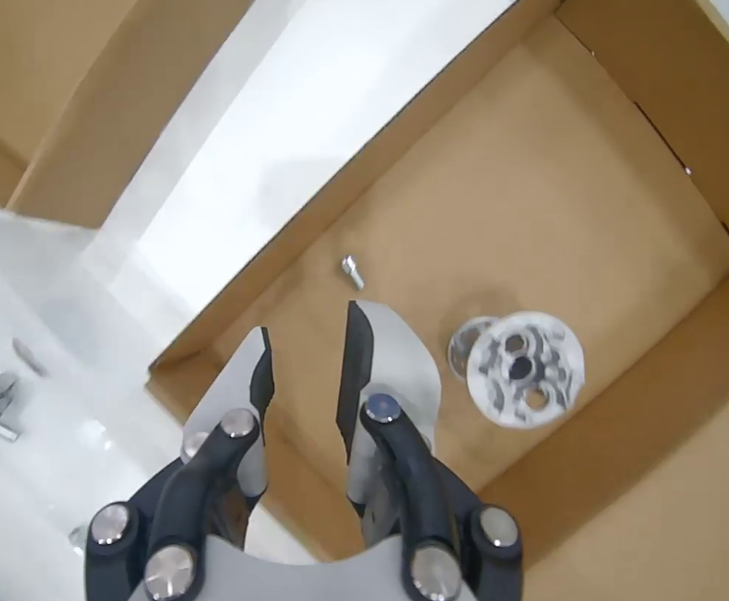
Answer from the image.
In the real scene, the open brown cardboard box near (595,168) and the small silver bolt near (352,271) are separated by 0.165 m, point to point.
Measured from the camera, the open brown cardboard box near (595,168) is 0.233 m away.
Pixel (630,162) has a depth from the camera of 0.233 m.
A straight line from the round holed metal disc near (523,368) to pixel (525,24) would be 0.182 m long.
